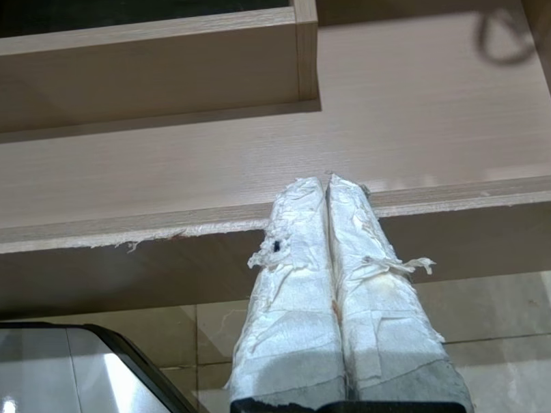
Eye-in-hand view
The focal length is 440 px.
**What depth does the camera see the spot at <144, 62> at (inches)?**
16

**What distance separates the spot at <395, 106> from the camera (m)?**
0.47

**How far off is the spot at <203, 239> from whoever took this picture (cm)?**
22

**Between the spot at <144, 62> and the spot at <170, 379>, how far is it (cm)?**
45

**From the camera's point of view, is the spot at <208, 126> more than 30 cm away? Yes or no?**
Yes.

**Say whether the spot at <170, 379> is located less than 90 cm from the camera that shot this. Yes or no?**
Yes.

